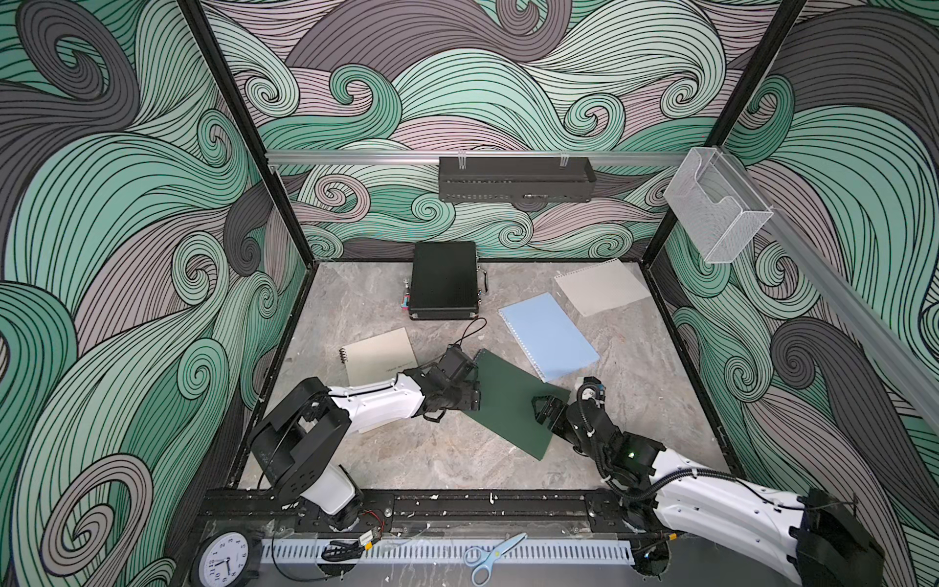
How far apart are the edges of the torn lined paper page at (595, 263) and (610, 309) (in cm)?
18.8
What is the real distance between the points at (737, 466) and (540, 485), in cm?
48.3
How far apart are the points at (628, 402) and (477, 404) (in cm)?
40.7
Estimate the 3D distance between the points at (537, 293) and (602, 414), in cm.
55.5
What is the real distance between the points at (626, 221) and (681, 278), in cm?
24.6
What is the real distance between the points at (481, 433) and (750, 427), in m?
0.635
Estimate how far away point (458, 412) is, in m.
0.895
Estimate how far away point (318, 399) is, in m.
0.490
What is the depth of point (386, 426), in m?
0.870
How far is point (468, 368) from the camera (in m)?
0.715
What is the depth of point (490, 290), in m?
1.152
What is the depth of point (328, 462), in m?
0.469
